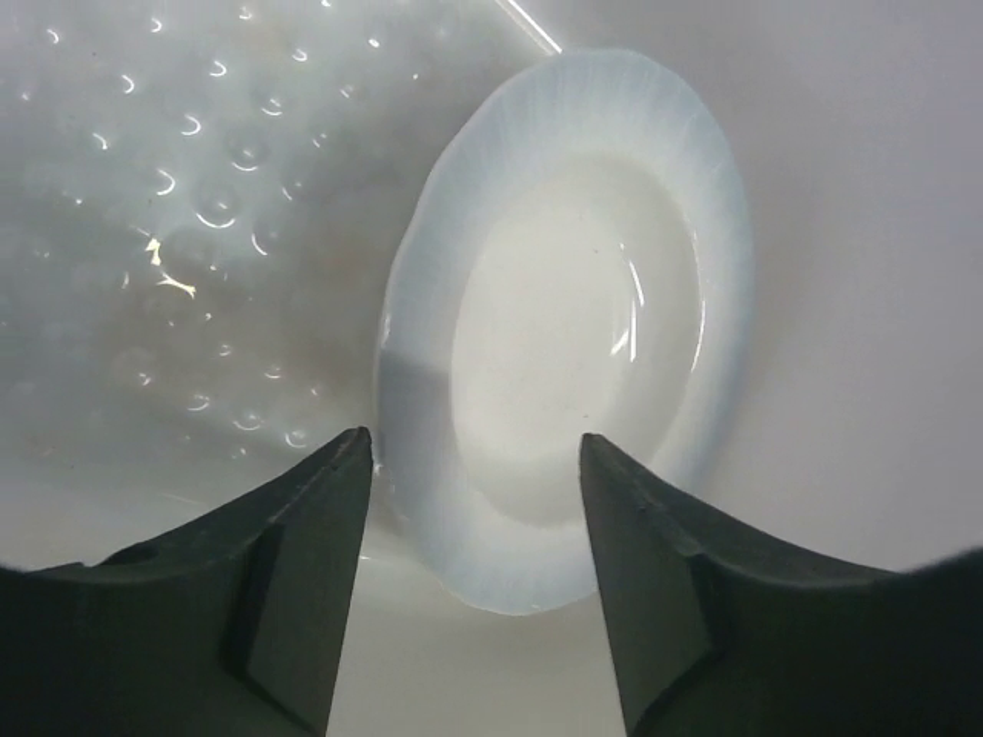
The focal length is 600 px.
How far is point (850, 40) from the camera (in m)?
0.18
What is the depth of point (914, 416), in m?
0.21
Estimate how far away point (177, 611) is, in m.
0.06
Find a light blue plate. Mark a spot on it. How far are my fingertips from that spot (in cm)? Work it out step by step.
Where the fingertips would meet: at (473, 447), depth ≈ 14.9 cm
Light blue plate: at (584, 323), depth ≈ 23.0 cm
Forward = object depth − fingertip depth = 23.0 − 14.9 = 8.1 cm
Right of the fingertips ≈ 4.1 cm
Down from the fingertips ≈ -3.7 cm
Distance = √(forward² + right² + down²) = √(8.1² + 4.1² + (-3.7)²) = 9.8 cm
